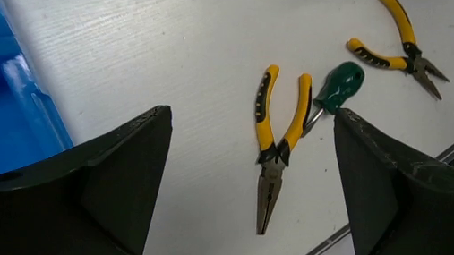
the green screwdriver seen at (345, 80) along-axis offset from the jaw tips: 146 mm
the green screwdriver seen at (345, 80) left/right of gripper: right
